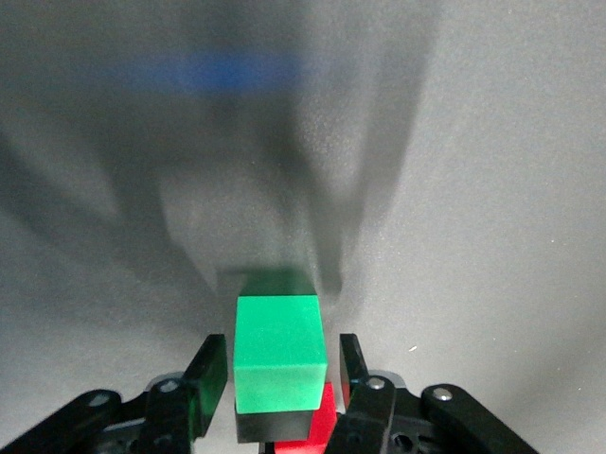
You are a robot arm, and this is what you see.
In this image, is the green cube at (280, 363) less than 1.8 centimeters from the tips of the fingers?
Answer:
no
